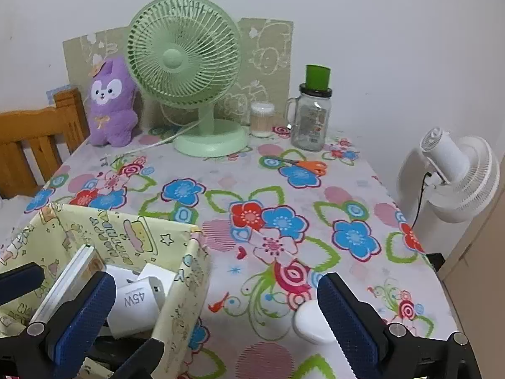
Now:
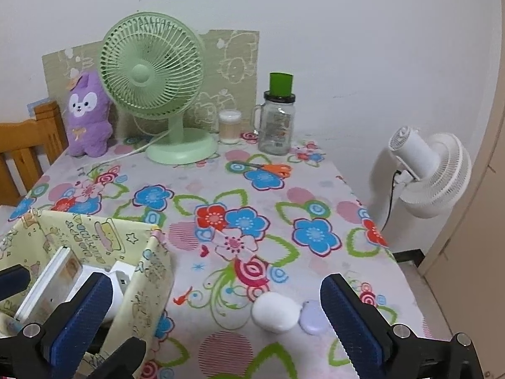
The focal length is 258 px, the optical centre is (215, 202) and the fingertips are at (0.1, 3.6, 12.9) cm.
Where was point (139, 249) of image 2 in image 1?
[175, 253]
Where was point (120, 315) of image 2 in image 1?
[159, 330]
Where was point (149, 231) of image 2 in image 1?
[188, 233]
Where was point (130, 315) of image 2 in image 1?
[169, 331]
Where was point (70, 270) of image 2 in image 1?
[93, 271]
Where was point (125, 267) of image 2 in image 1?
[158, 271]
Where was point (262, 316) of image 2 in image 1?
[304, 326]
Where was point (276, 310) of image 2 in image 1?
[318, 319]
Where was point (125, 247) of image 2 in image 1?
[158, 249]
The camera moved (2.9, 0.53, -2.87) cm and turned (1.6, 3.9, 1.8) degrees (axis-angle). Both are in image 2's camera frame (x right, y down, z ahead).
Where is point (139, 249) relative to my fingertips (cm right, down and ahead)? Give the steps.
In image 1: (175, 253)
Lens distortion: too large to triangulate
Estimated depth ~ 27.6 cm
Right of the camera ~ -8.6 cm
Down from the camera ~ 5.3 cm
From the fingertips = (right, down, depth) - fingertips = (-8.6, 5.3, 27.6) - (0.1, 3.6, 12.9) = (-8.7, 1.7, 14.7) cm
Between the fingers? no
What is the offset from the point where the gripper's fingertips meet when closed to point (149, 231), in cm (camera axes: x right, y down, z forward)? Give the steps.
In image 1: (188, 233)
Lens distortion: too large to triangulate
Estimated depth ~ 26.2 cm
Right of the camera ~ -6.9 cm
Down from the camera ~ 3.0 cm
From the fingertips = (right, down, depth) - fingertips = (-6.9, 3.0, 26.2) - (0.1, 3.6, 12.9) = (-7.0, -0.6, 13.3) cm
Between the fingers? no
